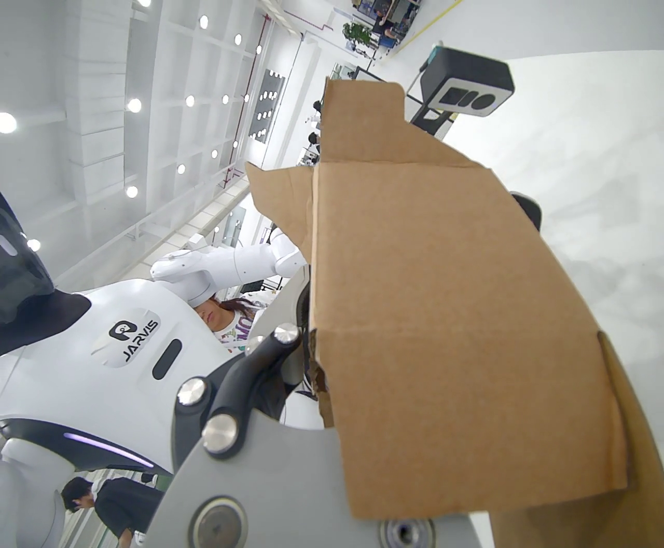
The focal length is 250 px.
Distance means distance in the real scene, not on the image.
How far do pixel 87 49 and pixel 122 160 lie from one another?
1.67 meters

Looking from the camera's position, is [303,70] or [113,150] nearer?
[113,150]

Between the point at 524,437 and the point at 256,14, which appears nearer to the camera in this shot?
the point at 524,437

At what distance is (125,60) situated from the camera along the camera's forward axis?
138.75 inches

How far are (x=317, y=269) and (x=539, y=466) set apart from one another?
6.6cm

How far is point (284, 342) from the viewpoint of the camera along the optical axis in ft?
0.26

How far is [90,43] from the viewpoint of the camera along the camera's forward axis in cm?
296.6

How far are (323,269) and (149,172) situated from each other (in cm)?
585.6

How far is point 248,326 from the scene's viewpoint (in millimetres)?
993

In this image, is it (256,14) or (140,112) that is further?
(256,14)

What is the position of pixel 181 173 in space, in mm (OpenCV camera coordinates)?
(-3260, -1875, 5383)

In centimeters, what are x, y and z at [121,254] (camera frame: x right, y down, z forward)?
(-397.3, -5.7, 454.7)

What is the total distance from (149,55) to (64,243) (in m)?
3.27

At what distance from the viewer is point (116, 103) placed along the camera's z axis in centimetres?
369.1

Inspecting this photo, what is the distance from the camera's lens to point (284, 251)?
55.6 cm

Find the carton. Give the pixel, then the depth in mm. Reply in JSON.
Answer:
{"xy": [440, 322], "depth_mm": 60}

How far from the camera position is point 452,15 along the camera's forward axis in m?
2.27

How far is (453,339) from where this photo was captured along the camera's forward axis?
57mm
